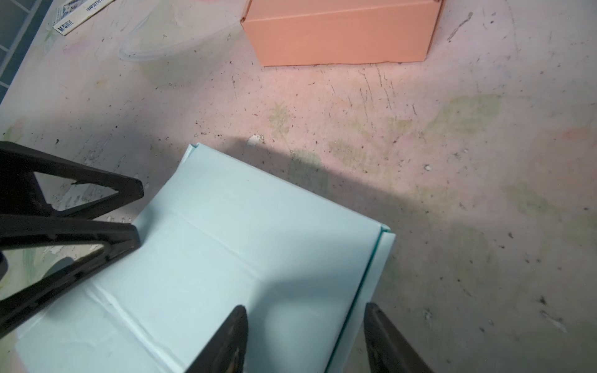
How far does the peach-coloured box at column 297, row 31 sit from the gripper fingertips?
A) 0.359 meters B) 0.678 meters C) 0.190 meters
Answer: C
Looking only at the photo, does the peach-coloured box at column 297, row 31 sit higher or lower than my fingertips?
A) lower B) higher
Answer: B
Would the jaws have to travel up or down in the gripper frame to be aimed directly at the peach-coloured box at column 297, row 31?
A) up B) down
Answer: A
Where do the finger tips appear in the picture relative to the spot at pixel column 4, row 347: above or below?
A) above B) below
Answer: A
